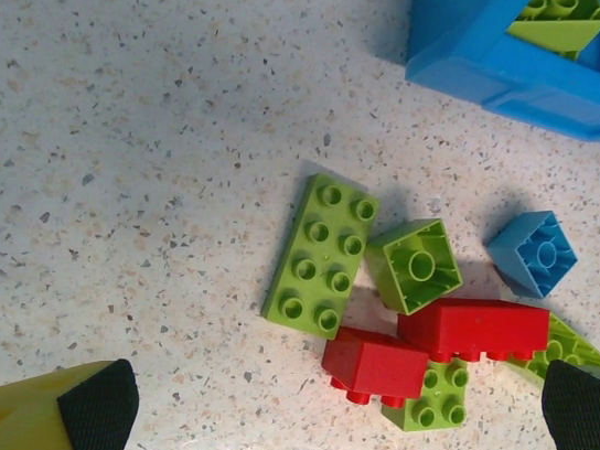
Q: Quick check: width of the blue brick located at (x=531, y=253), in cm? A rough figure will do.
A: 4 centimeters.
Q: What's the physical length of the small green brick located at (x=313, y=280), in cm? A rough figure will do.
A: 6 centimeters.
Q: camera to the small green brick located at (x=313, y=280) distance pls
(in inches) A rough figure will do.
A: 7 inches.
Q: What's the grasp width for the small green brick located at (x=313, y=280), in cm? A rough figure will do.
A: 3 centimeters.
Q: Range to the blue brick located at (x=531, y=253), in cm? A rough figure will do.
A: 21 centimeters.
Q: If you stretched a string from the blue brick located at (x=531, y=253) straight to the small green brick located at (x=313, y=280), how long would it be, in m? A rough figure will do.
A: 0.11 meters.
